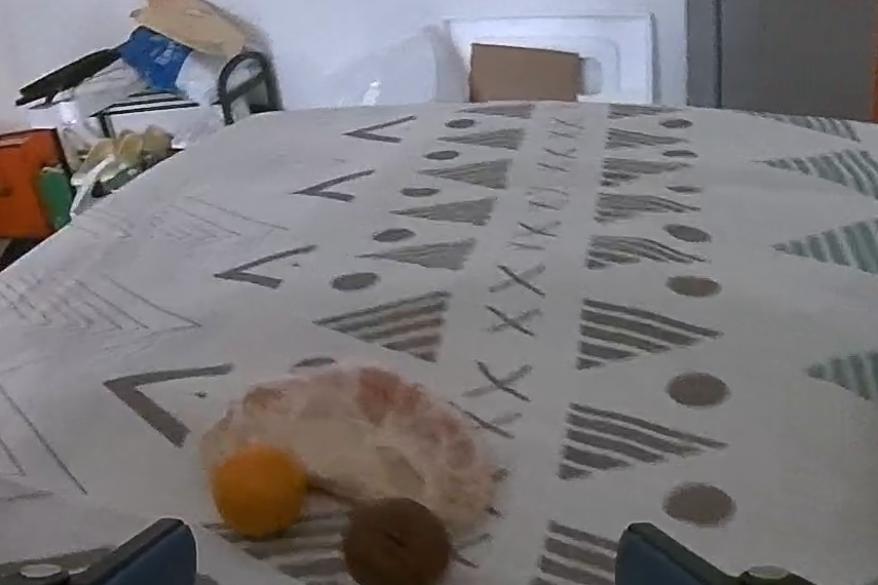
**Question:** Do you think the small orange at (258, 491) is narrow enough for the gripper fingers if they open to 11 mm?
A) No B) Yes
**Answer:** A

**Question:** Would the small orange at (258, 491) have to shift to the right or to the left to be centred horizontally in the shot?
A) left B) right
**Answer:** B

